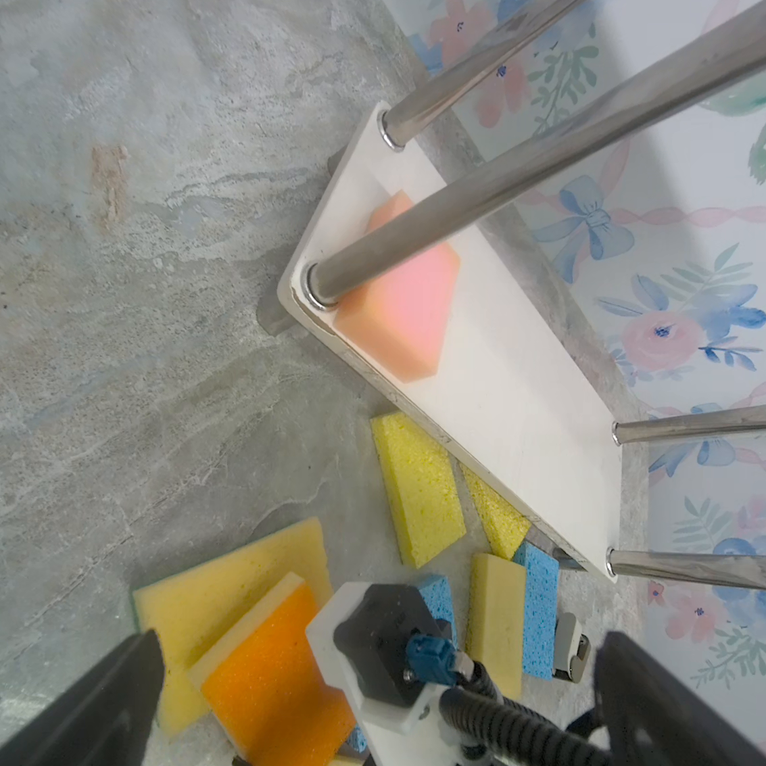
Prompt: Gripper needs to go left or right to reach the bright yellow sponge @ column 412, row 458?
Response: right

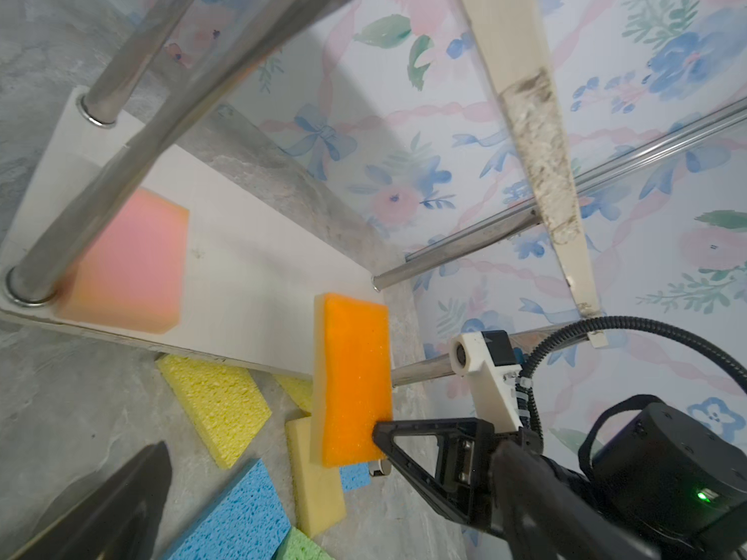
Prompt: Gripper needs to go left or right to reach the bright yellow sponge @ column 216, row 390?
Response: left

